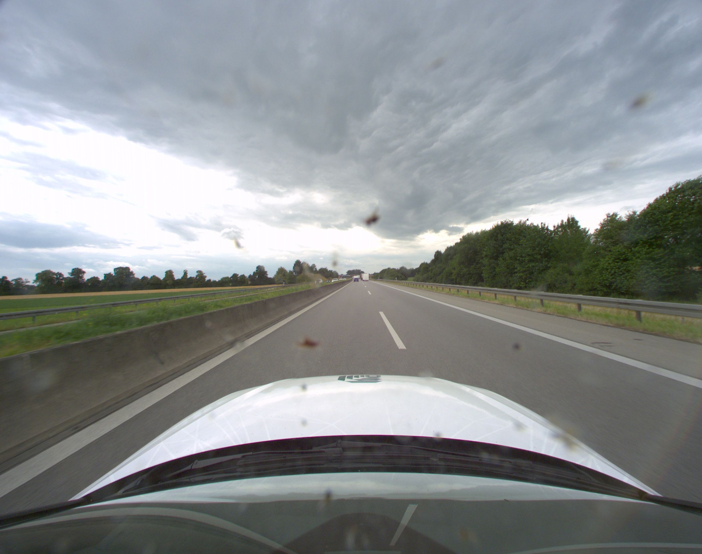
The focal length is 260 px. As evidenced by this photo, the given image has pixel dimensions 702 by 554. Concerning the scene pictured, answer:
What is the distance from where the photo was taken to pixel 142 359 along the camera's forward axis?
3.92 metres

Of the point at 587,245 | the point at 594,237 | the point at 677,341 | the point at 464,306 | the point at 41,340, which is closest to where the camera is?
the point at 41,340

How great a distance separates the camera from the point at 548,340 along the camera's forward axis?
594 centimetres

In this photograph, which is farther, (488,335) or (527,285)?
(527,285)

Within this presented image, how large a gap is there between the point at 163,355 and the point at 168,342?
0.26 meters

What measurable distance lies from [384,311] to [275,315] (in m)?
4.57

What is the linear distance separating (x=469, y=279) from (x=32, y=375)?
7706 centimetres

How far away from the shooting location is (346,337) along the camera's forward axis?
6.55 m

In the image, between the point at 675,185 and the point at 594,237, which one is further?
the point at 594,237

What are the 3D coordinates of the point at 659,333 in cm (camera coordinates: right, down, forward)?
(730, 139, 632)

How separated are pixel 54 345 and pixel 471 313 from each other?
10.8 meters

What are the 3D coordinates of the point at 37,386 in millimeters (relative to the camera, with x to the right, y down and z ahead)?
(-3231, 1109, 2665)

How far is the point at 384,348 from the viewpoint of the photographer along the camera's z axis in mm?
5553

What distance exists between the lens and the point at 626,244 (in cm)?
3057

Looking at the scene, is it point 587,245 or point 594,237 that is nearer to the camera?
point 594,237

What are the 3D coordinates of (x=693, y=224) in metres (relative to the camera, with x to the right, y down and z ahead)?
(32.30, -4.83, 25.11)

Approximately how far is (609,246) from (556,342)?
126 ft

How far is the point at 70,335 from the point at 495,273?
62.5 metres

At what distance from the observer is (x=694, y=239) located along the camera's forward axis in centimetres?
2507

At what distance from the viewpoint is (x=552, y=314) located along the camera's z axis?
9.64m

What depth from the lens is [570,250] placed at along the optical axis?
42304mm

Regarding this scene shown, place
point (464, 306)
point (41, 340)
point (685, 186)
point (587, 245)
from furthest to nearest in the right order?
point (587, 245) > point (685, 186) > point (464, 306) > point (41, 340)

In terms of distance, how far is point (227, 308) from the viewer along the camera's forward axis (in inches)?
259
